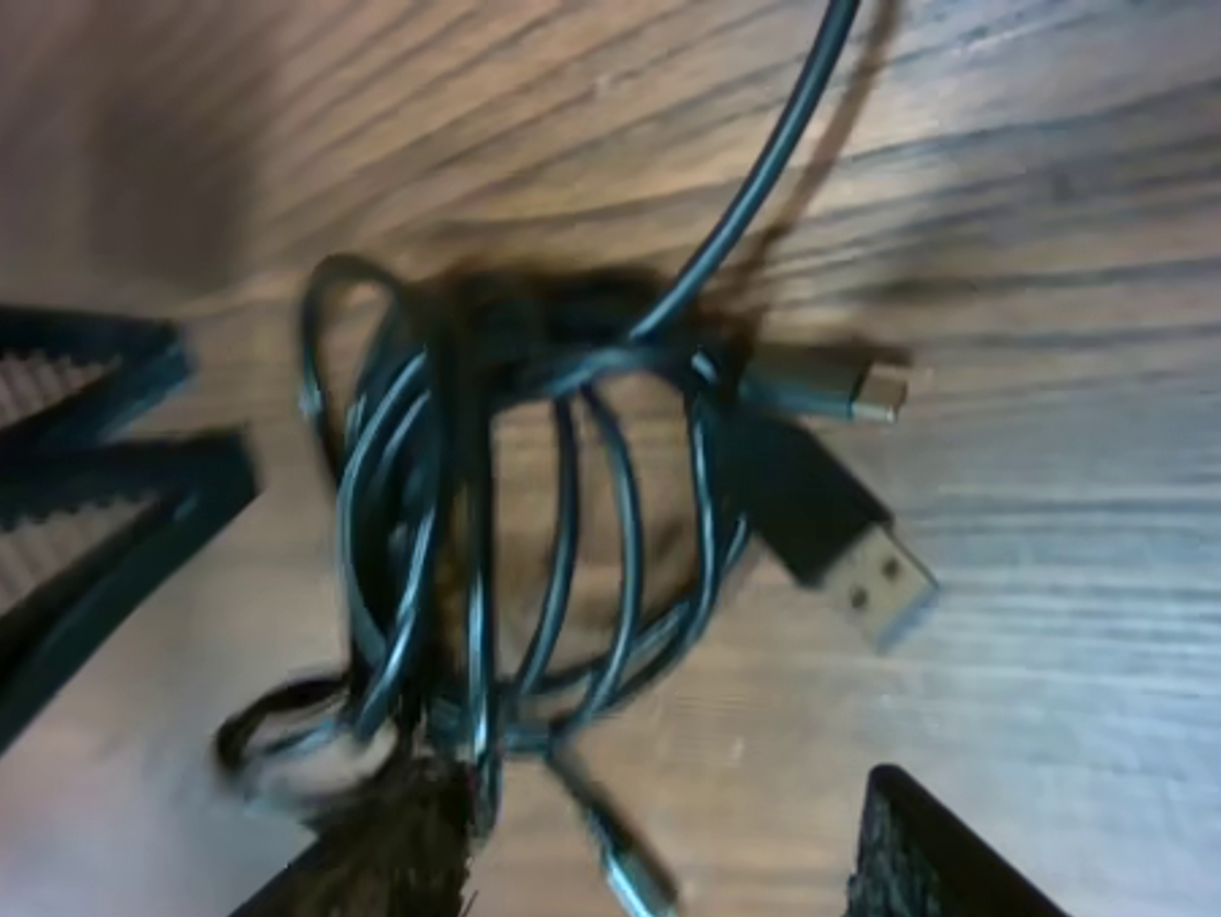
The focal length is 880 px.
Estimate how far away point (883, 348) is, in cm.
15.2
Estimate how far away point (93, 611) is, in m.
0.17
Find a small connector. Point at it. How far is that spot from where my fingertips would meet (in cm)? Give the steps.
Where the fingertips would meet: pixel (669, 809), depth ≈ 9.5 cm
Small connector: pixel (801, 381), depth ≈ 15.6 cm
Ahead = object depth − fingertip depth = 15.6 − 9.5 = 6.1 cm
Right of the fingertips ≈ 2.3 cm
Down from the fingertips ≈ -5.3 cm
Straight-line distance = √(ahead² + right² + down²) = √(6.1² + 2.3² + (-5.3)²) = 8.4 cm
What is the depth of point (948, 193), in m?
0.14
